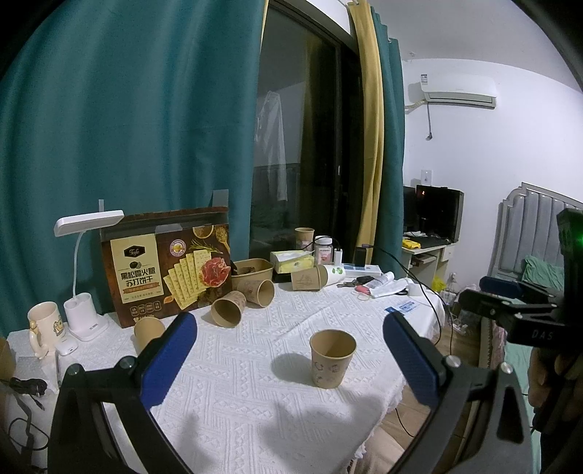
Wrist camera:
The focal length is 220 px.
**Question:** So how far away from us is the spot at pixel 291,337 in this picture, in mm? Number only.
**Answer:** 461

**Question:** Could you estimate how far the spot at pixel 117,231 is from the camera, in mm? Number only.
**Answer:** 377

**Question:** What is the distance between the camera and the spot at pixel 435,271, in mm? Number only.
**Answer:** 1524

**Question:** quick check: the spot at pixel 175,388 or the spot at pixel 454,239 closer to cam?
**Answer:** spot at pixel 175,388

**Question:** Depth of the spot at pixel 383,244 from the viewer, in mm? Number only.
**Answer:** 1213

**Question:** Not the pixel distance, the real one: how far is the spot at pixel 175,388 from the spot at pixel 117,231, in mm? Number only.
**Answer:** 335

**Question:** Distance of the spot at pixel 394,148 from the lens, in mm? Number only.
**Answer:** 1085

